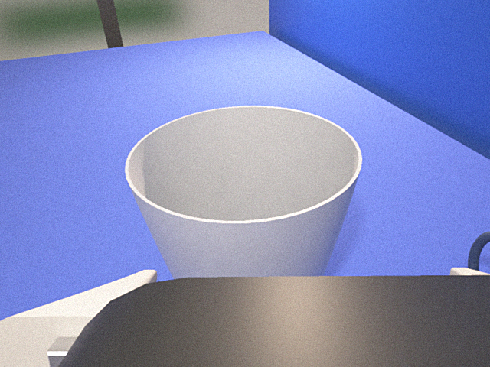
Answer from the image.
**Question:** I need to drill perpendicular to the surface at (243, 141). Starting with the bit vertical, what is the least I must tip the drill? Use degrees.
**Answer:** 82

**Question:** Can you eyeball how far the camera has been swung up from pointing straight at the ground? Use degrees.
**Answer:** 56

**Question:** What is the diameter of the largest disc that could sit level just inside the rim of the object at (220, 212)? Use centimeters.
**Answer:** 21

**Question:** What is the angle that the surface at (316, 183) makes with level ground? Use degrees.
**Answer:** 81

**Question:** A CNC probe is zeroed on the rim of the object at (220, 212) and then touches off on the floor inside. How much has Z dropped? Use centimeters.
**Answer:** 17

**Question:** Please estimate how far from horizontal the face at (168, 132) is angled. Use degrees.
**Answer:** 83

